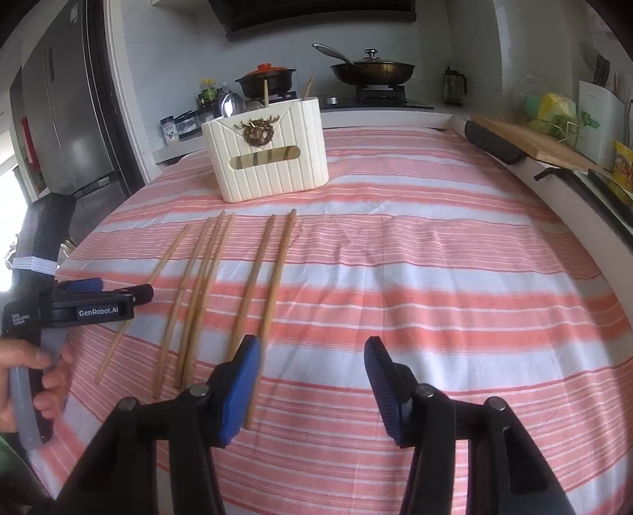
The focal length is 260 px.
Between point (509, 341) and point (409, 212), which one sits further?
point (409, 212)

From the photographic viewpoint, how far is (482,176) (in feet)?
1.145

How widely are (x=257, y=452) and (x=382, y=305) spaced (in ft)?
0.424

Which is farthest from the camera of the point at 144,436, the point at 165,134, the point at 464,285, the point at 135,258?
the point at 165,134

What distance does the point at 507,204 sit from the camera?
272 mm

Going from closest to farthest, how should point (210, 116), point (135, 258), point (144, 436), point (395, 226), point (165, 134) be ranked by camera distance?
point (144, 436) < point (395, 226) < point (135, 258) < point (165, 134) < point (210, 116)

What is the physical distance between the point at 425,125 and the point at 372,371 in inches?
29.03

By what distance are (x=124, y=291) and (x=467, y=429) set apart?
0.257 m

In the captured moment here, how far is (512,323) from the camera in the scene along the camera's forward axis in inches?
5.66

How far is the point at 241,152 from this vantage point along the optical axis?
1.018 feet

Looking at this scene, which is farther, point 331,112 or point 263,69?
point 263,69

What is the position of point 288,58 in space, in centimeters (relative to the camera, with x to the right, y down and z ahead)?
(-13.4, -99.3, 98.3)

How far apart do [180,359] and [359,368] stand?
127mm

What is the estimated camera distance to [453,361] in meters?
0.134

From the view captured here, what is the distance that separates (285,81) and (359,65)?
12.49 inches

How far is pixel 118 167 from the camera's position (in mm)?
749

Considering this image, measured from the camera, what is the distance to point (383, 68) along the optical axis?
676mm

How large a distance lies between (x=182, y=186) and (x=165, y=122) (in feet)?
1.825

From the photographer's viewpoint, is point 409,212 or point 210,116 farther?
point 210,116

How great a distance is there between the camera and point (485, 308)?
0.525 ft

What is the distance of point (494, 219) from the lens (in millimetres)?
247

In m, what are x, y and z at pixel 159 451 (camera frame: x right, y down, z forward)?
(-0.098, 0.119, 0.100)

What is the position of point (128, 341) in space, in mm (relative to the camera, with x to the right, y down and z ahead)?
(-168, 72, 174)
